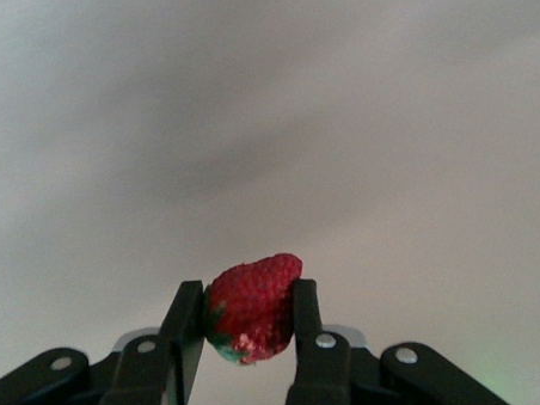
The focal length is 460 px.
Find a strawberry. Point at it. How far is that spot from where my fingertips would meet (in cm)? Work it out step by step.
Where the fingertips would meet: at (247, 302), depth ≈ 16.4 cm
Strawberry: at (250, 306), depth ≈ 14.7 cm
Ahead = object depth − fingertip depth = 14.7 − 16.4 = -1.7 cm
Right of the fingertips ≈ 0.2 cm
Down from the fingertips ≈ -0.5 cm
Total distance = √(ahead² + right² + down²) = √((-1.7)² + 0.2² + (-0.5)²) = 1.8 cm
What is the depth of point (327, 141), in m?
0.309
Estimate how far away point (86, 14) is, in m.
0.265
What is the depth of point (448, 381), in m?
0.098
